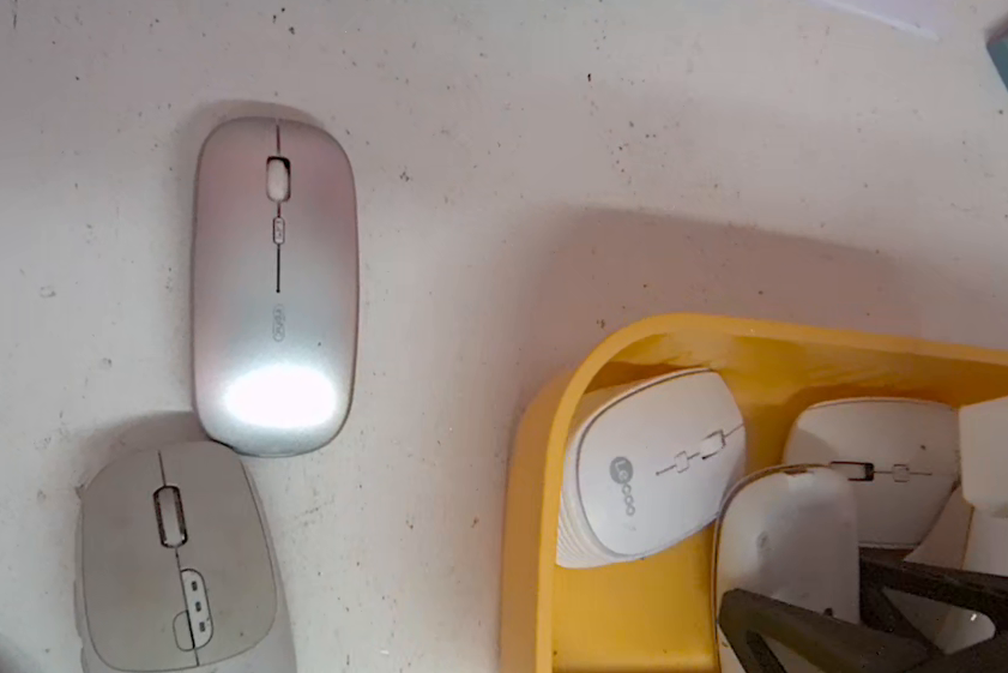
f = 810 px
Q: Camera-to-storage box range?
A: 31.8 centimetres
Q: Camera-to-flipped mouse at (275, 206) range?
A: 27.3 centimetres
Q: Camera-to-white mouse at (187, 646) range?
A: 24.4 centimetres
Q: Would the flipped mouse at (275, 206) make it through a 7 centimetres-wide passage? Write 1 for yes and 0 for no.
A: 1
